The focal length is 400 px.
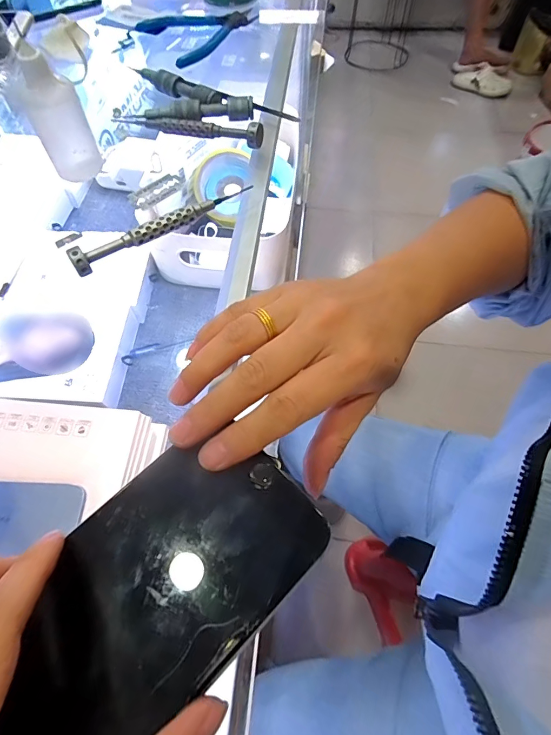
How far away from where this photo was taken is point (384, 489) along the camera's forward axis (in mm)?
548

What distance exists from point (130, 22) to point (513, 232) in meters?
0.453

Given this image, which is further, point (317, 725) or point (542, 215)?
point (317, 725)

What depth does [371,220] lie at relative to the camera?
4.899 ft

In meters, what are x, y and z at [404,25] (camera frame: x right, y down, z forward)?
(0.687, -1.836, 1.995)

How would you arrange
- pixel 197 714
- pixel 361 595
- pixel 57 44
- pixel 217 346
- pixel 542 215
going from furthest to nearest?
pixel 361 595, pixel 57 44, pixel 542 215, pixel 217 346, pixel 197 714

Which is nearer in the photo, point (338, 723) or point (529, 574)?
point (529, 574)

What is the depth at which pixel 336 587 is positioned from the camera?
38.24 inches

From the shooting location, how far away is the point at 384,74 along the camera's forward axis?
1.887 m

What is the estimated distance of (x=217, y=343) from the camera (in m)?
0.183

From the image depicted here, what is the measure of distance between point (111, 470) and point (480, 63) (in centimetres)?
239.5

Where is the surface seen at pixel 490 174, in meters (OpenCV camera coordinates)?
(0.162, -0.147, 0.296)

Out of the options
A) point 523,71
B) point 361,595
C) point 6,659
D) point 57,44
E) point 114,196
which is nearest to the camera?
point 6,659

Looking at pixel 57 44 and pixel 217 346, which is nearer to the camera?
pixel 217 346

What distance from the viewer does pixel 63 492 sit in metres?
0.366

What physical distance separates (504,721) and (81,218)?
72.5cm

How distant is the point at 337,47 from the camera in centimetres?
209.6

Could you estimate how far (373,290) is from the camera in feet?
0.688

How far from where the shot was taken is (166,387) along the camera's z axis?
0.501 m

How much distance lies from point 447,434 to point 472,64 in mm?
2117

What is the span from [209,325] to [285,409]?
62 millimetres

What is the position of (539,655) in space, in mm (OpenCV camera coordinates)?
(121, 130, 205)

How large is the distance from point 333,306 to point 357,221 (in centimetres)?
143.7
